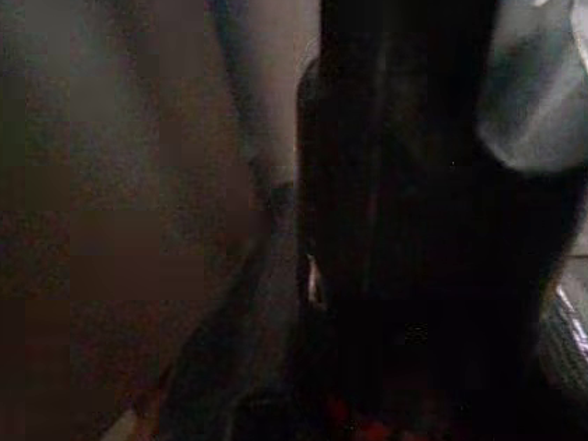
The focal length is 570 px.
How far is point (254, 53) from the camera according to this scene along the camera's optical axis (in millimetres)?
849

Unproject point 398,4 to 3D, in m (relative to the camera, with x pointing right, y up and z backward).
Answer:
(0.009, 0.019, -0.048)

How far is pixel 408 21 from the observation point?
0.158ft

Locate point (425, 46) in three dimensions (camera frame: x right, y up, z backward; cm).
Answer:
(1.2, 1.5, -4.9)

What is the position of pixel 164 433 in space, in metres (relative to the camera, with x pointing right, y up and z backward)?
(-0.013, -0.022, -0.062)

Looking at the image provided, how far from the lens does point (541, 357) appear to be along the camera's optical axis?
2.44 inches

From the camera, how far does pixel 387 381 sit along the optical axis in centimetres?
6.4

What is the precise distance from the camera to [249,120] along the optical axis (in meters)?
0.96

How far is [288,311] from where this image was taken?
6.8 centimetres

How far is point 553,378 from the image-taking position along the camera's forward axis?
0.06 meters

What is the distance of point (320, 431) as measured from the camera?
7.0 centimetres

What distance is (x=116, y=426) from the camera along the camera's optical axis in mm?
882
